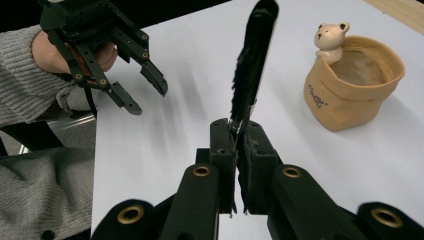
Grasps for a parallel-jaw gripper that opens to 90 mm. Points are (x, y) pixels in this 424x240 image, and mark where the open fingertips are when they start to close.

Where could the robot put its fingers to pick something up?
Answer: [[303, 57], [402, 52]]

